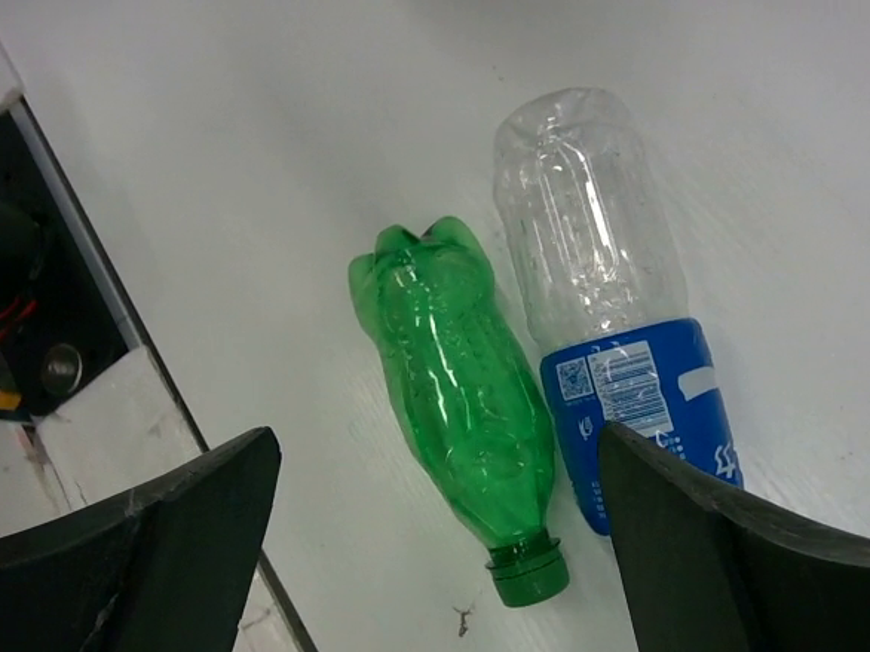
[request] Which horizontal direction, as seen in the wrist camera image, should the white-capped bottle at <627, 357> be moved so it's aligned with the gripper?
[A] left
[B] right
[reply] A
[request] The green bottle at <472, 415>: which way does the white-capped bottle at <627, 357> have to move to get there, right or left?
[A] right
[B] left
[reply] B
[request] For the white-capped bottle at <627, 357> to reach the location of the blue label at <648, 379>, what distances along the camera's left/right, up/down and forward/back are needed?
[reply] right by 0.6 cm, then down by 0.8 cm, then back by 0.2 cm
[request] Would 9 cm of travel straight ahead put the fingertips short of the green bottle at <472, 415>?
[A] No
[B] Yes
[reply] A
